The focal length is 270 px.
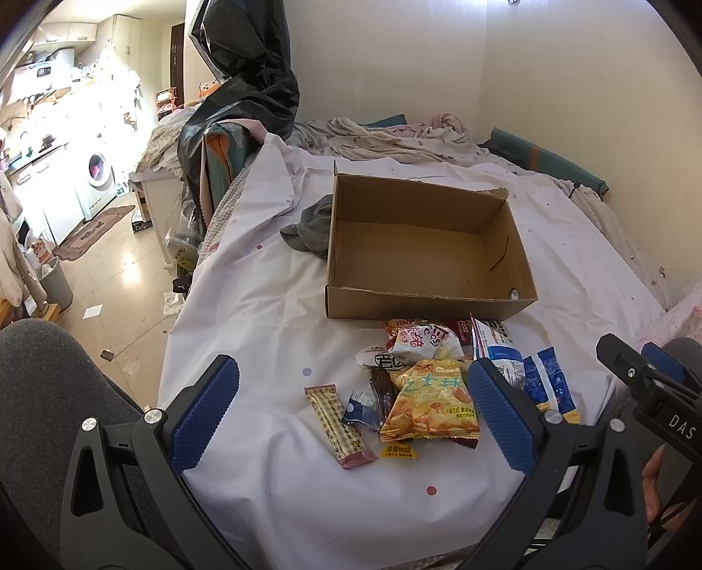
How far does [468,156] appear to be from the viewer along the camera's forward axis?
1060 mm

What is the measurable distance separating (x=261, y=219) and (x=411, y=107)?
1619mm

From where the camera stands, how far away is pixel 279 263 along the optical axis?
430 mm

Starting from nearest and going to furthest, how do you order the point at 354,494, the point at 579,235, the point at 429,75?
1. the point at 354,494
2. the point at 579,235
3. the point at 429,75

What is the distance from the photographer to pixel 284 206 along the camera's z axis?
1.836 ft

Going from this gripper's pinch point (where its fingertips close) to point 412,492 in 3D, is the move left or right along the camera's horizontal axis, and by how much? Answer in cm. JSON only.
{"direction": "right", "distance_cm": 5.4}

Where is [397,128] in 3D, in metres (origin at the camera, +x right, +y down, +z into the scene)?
(0.280, -0.957, 1.490)

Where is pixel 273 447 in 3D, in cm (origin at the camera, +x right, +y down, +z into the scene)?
(-7.1, 15.0, 20.3)

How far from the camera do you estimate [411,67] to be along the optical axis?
135.6cm

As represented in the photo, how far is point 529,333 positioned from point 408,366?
23.0 centimetres

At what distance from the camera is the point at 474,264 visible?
43.0 cm

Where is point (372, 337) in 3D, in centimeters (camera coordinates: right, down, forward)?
(2.5, 7.1, 33.6)

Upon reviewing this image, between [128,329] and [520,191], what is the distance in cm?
160.1

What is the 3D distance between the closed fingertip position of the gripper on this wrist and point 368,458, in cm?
15.1

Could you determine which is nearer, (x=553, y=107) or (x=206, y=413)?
(x=206, y=413)

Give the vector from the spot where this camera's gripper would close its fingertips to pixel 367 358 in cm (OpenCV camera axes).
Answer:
(1.8, 5.6, 17.9)

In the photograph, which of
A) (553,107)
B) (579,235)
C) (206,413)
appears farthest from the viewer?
(553,107)

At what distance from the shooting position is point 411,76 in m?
1.403

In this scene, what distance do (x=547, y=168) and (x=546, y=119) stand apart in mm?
336

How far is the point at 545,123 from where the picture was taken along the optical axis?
1.042 meters

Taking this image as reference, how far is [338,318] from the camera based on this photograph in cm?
35.6

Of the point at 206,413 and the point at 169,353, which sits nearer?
the point at 206,413

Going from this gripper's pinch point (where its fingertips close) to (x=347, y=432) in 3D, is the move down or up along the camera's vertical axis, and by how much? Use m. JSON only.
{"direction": "down", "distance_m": 0.109}

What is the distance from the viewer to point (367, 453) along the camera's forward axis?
0.701 feet

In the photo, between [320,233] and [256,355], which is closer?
[256,355]

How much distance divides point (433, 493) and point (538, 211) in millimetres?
851

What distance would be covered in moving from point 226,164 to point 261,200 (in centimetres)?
13.2
